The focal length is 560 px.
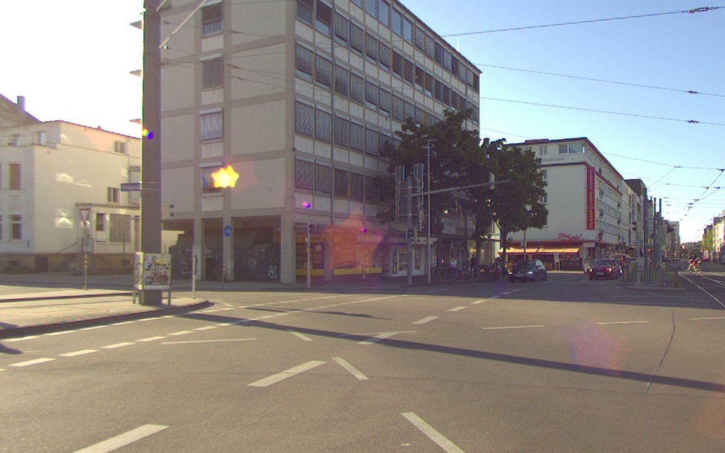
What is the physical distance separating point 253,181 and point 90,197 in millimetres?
22483

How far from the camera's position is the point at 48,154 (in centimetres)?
4542

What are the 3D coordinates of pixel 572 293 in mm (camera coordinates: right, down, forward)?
(8230, 2531, 21064)

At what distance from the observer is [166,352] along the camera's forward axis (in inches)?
332

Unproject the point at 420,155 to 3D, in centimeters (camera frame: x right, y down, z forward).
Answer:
(374, -435, 3577)

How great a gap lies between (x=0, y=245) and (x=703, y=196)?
51.8 meters

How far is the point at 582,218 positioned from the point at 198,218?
48.4 metres

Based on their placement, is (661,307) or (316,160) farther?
(316,160)

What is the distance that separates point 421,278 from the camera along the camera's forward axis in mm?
37931

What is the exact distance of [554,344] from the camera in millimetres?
8629

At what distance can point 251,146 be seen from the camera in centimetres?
3266

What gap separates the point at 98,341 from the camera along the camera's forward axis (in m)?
9.57

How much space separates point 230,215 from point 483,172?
52.6ft

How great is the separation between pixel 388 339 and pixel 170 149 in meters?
30.3

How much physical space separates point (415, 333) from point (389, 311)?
3.94 metres

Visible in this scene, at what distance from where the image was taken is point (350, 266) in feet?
121

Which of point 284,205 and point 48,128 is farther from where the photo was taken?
point 48,128

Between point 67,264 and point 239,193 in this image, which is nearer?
point 239,193

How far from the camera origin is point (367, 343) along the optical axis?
906 cm

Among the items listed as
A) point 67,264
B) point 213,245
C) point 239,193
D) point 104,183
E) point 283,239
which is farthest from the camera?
point 104,183

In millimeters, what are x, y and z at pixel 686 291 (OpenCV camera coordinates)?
(13265, 2548, 21449)

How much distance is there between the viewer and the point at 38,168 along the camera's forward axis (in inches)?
1761

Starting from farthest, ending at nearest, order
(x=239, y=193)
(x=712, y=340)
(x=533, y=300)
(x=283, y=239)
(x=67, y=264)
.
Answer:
(x=67, y=264) → (x=239, y=193) → (x=283, y=239) → (x=533, y=300) → (x=712, y=340)
